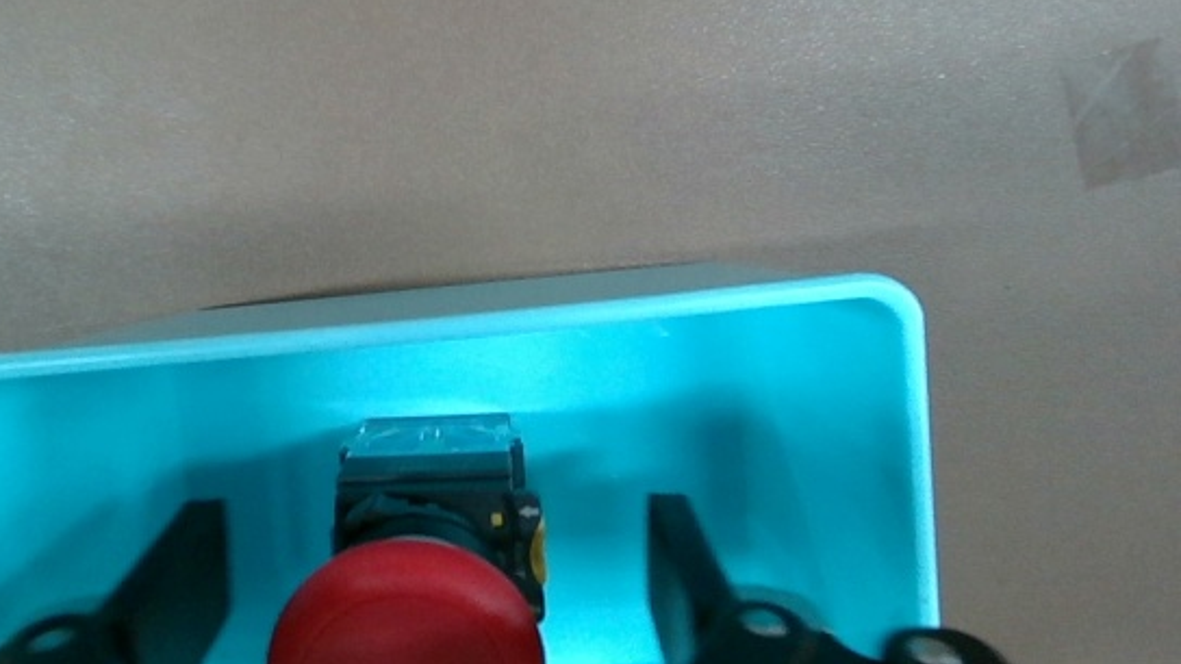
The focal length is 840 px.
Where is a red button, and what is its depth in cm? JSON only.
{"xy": [407, 628], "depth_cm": 10.7}
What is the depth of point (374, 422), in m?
0.182
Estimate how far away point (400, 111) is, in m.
0.183
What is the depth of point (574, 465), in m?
0.187
